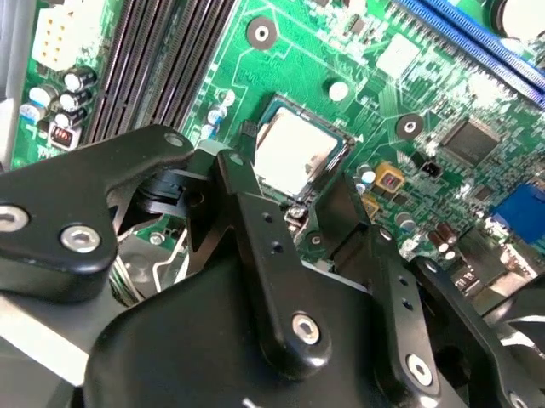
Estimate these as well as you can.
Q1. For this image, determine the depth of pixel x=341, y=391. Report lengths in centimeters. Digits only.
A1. 6.4

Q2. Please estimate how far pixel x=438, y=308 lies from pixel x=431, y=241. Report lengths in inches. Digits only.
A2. 3.0

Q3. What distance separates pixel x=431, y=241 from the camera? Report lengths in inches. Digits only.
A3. 7.0

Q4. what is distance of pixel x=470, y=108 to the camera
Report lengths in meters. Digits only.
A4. 0.143

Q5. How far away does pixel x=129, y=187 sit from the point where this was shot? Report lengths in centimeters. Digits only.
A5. 8.5

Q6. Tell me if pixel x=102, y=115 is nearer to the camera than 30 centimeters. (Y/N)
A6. Y

